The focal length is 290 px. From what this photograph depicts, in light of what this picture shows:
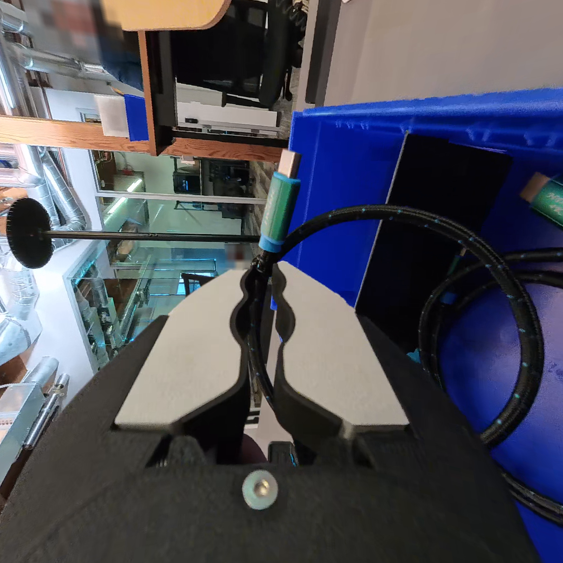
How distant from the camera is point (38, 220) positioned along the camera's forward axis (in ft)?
5.35

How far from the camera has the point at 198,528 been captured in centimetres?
4.3

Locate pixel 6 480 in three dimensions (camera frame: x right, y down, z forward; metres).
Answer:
(-2.963, 2.141, 2.851)

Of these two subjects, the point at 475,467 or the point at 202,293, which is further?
the point at 202,293

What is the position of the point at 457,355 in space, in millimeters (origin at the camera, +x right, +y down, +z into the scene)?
(123, 53, 211)

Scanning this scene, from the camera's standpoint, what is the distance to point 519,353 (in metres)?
0.17

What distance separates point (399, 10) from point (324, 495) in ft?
1.27

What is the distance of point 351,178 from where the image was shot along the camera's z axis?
28.3cm

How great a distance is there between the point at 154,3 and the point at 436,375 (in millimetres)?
482

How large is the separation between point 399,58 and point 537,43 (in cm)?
14.6

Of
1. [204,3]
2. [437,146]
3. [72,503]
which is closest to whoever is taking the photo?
[72,503]

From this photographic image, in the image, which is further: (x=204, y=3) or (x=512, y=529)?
(x=204, y=3)

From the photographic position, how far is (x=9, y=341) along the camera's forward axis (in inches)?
103.19

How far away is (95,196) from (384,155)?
14.514ft

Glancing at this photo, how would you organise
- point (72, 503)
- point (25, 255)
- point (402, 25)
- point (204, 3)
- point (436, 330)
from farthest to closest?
point (25, 255) → point (204, 3) → point (402, 25) → point (436, 330) → point (72, 503)

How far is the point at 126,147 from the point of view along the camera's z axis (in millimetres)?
2426

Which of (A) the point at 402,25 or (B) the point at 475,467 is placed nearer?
(B) the point at 475,467

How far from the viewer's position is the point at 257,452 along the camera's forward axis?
0.626ft

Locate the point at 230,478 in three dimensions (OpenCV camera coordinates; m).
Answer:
(-0.009, 0.034, 0.049)

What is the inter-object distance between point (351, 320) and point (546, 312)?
0.13 m

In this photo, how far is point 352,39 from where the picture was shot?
37.6 cm

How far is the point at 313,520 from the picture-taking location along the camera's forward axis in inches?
1.76

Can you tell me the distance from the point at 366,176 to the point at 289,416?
10.32 inches
